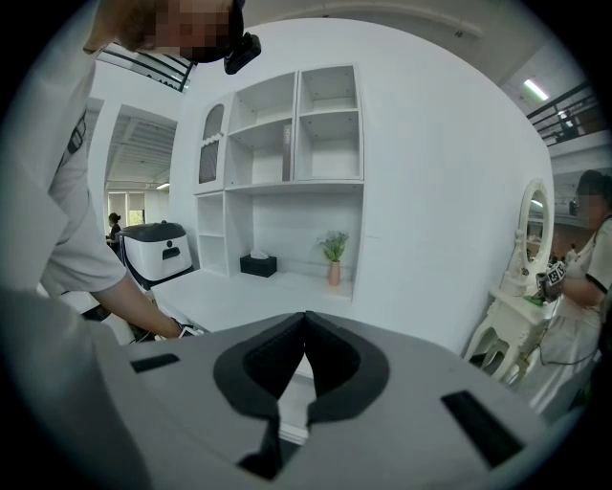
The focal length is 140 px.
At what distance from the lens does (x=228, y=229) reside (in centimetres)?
74.9

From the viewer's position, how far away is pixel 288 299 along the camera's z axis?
625mm

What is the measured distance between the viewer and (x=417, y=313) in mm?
716

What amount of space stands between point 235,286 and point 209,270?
0.31 metres

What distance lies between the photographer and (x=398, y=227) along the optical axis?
2.263ft

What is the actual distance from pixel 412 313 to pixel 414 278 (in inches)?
9.35

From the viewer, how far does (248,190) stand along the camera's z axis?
737mm

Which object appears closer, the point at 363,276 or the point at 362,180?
the point at 362,180

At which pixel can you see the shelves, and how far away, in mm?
[288,125], 540 mm

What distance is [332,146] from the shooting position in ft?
2.34

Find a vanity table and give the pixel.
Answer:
(512, 317)

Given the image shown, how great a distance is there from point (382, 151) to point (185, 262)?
1646 millimetres

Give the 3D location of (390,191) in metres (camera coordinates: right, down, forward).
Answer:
(0.446, -0.269, 0.669)

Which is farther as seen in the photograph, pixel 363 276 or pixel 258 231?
pixel 258 231

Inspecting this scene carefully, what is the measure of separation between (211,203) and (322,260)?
2.748 feet

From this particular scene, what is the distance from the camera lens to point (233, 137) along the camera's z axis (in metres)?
0.65

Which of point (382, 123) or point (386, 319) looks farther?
point (386, 319)

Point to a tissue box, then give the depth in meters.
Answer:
(259, 265), 0.829 meters

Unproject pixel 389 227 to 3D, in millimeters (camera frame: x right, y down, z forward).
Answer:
(450, -85, 705)

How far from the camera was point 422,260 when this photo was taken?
2.206ft
